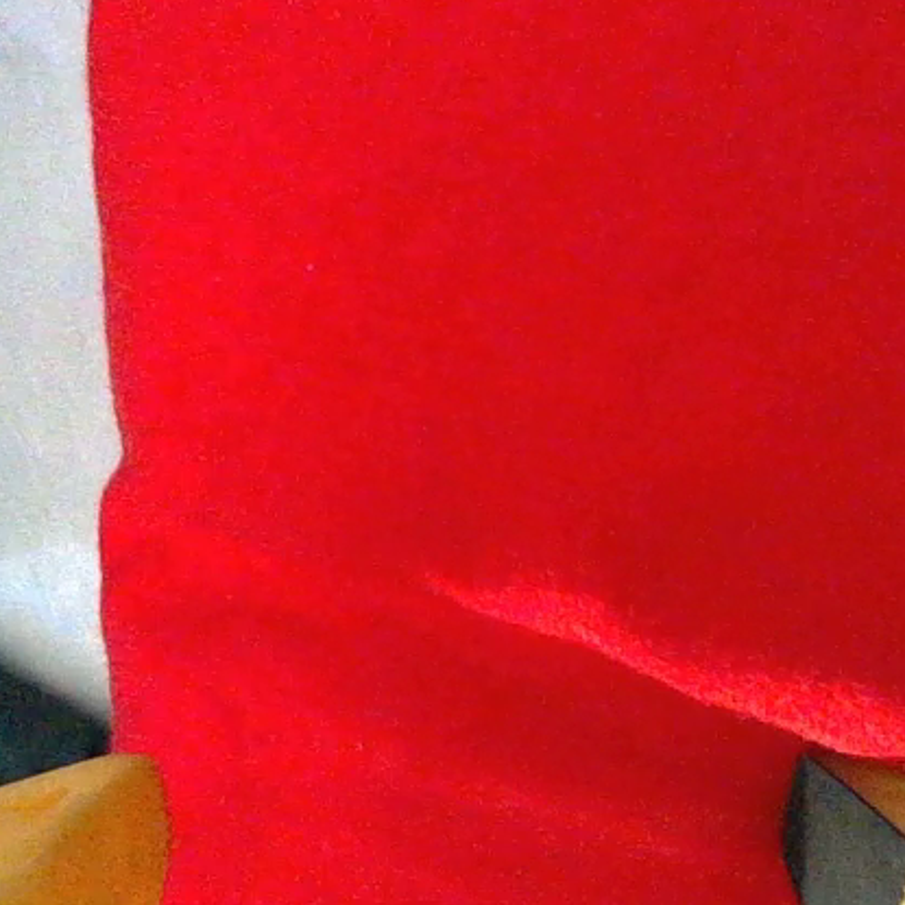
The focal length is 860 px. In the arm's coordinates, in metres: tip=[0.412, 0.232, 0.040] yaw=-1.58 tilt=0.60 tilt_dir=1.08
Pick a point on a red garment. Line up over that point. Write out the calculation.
Red garment: at (653, 278)
Where the gripper would land: (556, 729)
Offset right in the picture ≈ 0.011 m
Offset up in the picture ≈ 0.055 m
Picture right, in the arm's axes = (cos(yaw), sin(yaw)) = (cos(-1.58), sin(-1.58)) = (-0.009, -1.000)
Picture up, in the arm's axes = (-sin(yaw), cos(yaw)) = (1.000, -0.009)
Move = offset right * picture right + offset up * picture up = 0.011 * (-0.009, -1.000) + 0.055 * (1.000, -0.009) = (0.055, -0.011) m
Goal = tip + move = (0.412, 0.232) + (0.055, -0.011) = (0.467, 0.221) m
Length of the move = sqrt(0.055^2 + (-0.011)^2) = 0.056 m
Lined up already (within 0.02 m)? 0.056 >= 0.02, so no
